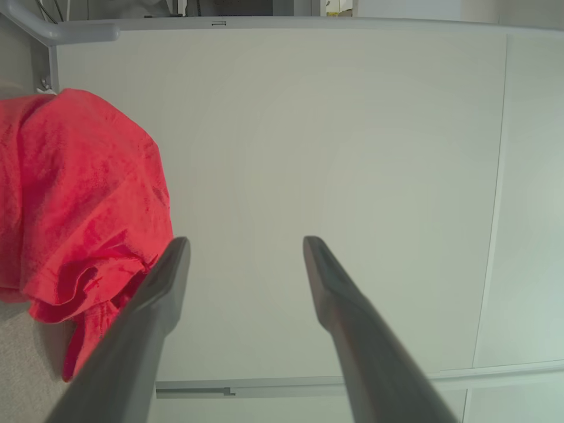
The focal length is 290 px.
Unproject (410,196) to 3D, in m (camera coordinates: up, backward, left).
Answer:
(0.038, -0.771, -0.324)

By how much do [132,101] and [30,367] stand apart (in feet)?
2.080

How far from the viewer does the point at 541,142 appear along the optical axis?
0.765 metres

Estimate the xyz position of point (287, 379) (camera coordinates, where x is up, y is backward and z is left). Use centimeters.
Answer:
(-48.9, -86.1, -1.5)

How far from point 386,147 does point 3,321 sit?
75.5 centimetres

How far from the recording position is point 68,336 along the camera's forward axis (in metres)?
0.226

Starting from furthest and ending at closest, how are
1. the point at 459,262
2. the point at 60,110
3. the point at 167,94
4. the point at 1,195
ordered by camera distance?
the point at 459,262, the point at 167,94, the point at 60,110, the point at 1,195

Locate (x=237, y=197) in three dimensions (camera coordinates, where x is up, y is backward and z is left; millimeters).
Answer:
(34, -736, 115)

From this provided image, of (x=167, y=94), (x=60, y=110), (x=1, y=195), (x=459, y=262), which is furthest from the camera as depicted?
(x=459, y=262)

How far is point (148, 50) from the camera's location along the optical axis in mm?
645

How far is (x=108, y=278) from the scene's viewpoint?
199mm

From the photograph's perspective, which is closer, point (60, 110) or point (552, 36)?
point (60, 110)

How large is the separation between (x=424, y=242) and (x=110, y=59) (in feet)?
2.982

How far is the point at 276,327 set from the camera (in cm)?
82.2

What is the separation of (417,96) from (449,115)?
93 mm

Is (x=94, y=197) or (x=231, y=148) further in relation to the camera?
(x=231, y=148)

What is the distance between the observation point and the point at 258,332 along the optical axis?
81.9 cm

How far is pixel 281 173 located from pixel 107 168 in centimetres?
55.2

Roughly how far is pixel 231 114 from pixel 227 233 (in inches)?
11.78

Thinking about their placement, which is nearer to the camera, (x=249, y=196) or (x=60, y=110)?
(x=60, y=110)

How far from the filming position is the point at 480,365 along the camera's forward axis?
90.2 centimetres

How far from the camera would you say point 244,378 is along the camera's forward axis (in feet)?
2.775

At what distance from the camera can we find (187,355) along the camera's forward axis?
0.812 metres
